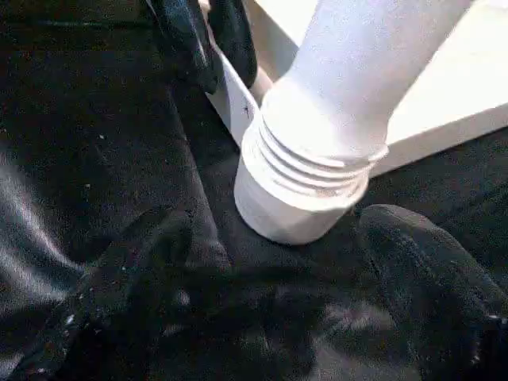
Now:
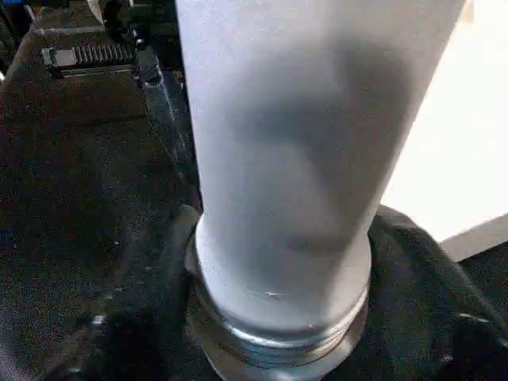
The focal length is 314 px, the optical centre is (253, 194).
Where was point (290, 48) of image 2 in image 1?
out of view
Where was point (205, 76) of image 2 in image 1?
out of view
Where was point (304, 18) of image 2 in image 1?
out of view
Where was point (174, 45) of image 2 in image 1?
out of view
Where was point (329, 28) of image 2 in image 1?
out of view
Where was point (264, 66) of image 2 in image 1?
out of view
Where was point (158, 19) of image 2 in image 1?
out of view
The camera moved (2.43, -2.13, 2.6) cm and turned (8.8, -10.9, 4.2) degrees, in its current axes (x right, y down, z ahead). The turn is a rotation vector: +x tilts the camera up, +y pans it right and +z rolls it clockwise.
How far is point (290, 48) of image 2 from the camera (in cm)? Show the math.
Match in image 1: out of view, so can't triangulate
Depth ≈ 3.9 cm
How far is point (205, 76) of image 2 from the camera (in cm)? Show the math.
Match in image 1: out of view, so can't triangulate
Depth ≈ 4.7 cm
